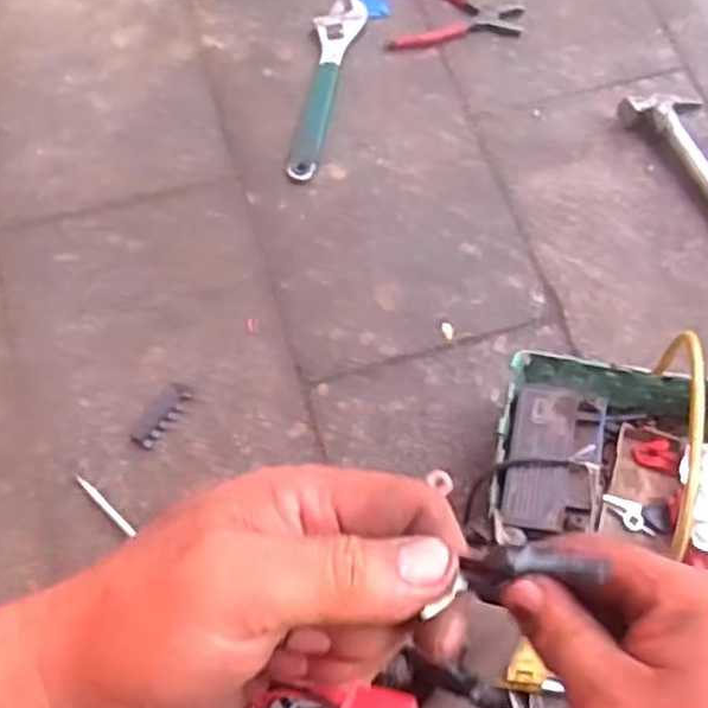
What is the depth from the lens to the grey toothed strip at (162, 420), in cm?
85.9
